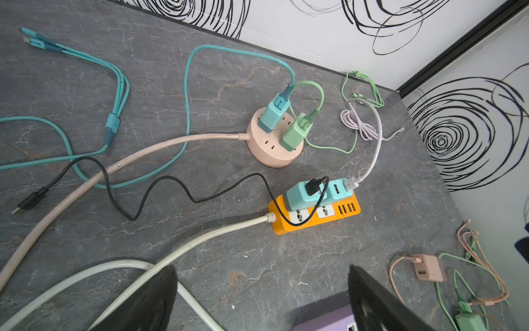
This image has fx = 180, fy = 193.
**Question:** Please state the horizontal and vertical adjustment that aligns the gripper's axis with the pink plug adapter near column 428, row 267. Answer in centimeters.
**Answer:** The gripper should go 30.3 cm right and 21.2 cm down.

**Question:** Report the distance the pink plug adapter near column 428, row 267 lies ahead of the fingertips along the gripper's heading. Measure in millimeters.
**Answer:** That'd be 158 mm.

